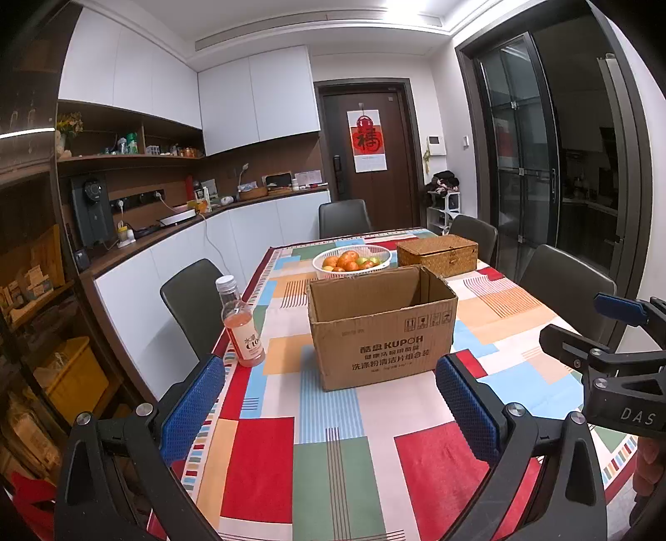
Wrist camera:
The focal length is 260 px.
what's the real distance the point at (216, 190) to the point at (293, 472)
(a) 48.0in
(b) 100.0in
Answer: b
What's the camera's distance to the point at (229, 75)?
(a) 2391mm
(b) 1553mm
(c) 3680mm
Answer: b
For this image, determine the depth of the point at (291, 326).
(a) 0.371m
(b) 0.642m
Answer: b
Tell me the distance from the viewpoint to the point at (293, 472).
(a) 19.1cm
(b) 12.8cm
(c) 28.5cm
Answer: c
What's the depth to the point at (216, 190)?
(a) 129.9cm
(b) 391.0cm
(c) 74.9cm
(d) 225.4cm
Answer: d
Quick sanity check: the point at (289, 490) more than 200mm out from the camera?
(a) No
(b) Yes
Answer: b
